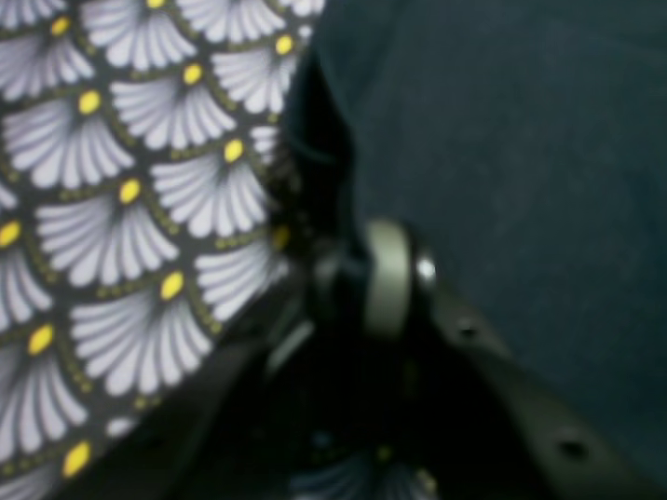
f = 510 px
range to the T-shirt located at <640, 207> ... 13 centimeters.
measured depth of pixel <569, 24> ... 16 centimeters.
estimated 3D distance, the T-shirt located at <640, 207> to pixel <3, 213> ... 16 centimeters.
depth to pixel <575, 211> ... 13 centimeters.
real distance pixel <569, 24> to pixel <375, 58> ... 6 centimeters.
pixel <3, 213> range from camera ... 12 centimeters.
